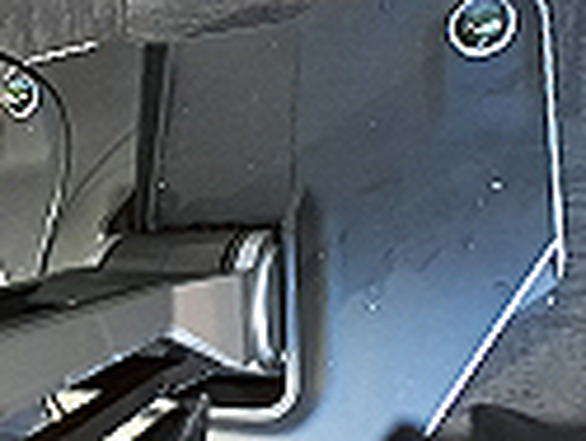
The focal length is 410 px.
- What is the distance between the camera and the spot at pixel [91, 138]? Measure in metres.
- 0.488 metres
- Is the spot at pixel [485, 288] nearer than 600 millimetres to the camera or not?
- yes
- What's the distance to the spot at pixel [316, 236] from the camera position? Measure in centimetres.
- 39.7 centimetres
